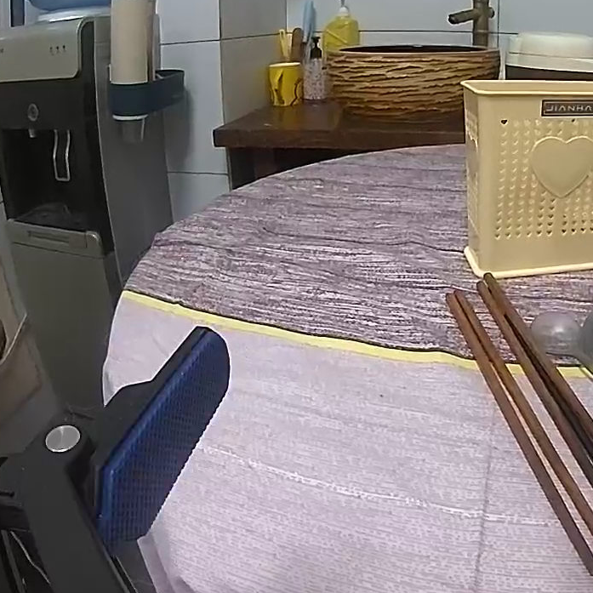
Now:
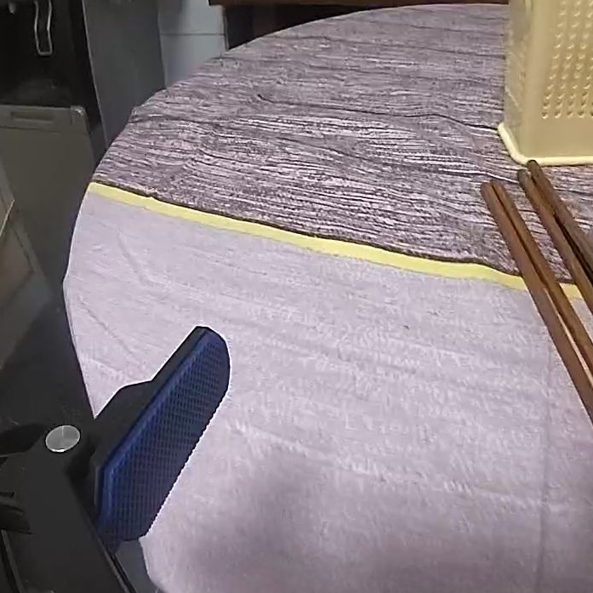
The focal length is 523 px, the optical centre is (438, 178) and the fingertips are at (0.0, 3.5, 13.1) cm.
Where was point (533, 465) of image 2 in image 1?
[476, 488]
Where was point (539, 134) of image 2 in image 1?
[495, 252]
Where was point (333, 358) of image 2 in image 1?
[324, 418]
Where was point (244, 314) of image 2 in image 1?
[255, 388]
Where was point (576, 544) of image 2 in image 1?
[509, 542]
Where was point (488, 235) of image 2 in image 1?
[450, 332]
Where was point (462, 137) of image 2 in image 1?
[433, 259]
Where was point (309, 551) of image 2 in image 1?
[299, 542]
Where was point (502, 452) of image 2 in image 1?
[452, 479]
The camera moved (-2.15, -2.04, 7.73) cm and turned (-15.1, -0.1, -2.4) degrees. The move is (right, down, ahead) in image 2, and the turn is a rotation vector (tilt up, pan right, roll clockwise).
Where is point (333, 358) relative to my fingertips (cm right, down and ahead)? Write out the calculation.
Match in image 1: (324, 418)
Lens distortion: too large to triangulate
Depth ≈ 21.1 cm
Right of the camera ≈ -4.4 cm
Down from the camera ≈ 7.7 cm
Offset = (right, down, depth) − fingertips = (-4.4, 7.7, 21.1) − (0.0, 3.5, 13.1) = (-4.4, 4.2, 8.0) cm
Between the fingers? no
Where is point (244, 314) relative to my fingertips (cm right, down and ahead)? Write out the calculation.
Match in image 1: (255, 388)
Lens distortion: too large to triangulate
Depth ≈ 22.8 cm
Right of the camera ≈ -9.1 cm
Down from the camera ≈ 6.4 cm
Offset = (right, down, depth) − fingertips = (-9.1, 6.4, 22.8) − (0.0, 3.5, 13.1) = (-9.1, 2.9, 9.7) cm
Between the fingers? no
